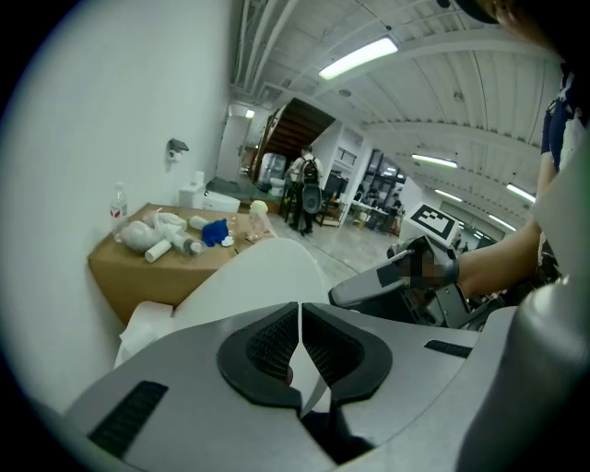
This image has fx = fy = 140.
(1) Estimate the distance between the camera and point 336,134.
Solution: About 10.2 feet.
(2) Estimate the distance between the camera and point 353,300.
Solution: About 0.4 feet.
(3) Estimate the distance between the camera and point 338,133.
Solution: About 10.1 feet.
